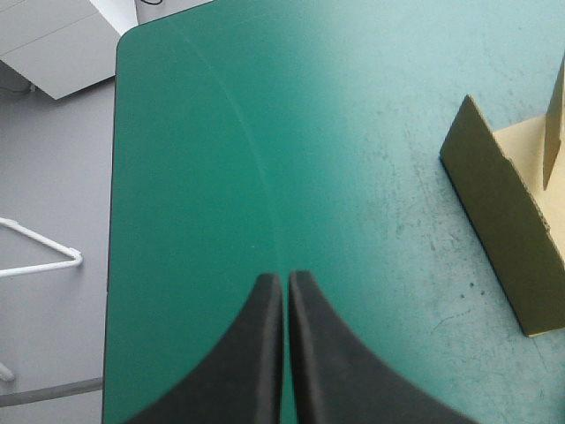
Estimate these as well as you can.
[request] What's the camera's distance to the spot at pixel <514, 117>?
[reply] ~0.431 metres
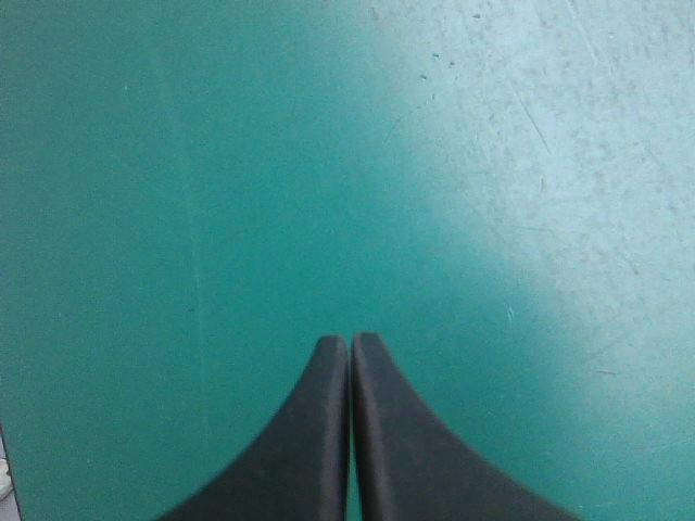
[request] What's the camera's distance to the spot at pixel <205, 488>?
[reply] ~0.066 metres
